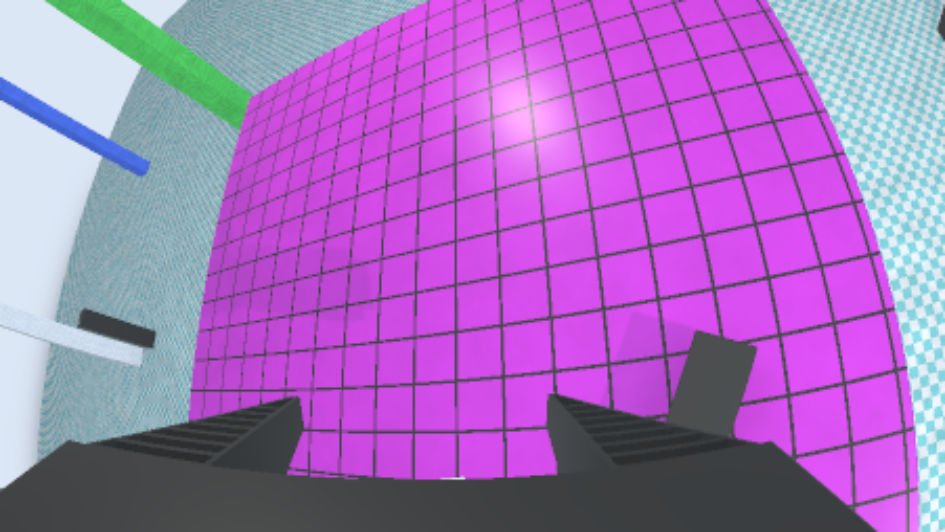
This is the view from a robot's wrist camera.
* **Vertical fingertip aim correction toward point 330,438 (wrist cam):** Down
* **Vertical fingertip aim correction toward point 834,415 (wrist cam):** Down
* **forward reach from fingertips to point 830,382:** 0.100 meters
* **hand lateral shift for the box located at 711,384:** Right 0.169 meters
